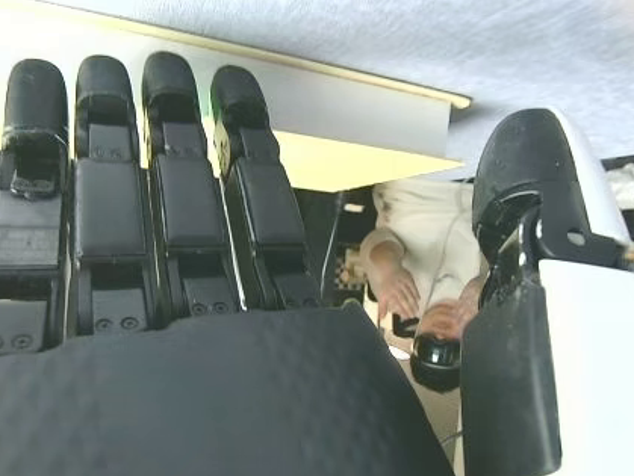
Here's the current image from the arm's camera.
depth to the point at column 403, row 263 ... 1.35 meters
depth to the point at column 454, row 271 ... 1.34 meters
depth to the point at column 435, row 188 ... 1.29 meters
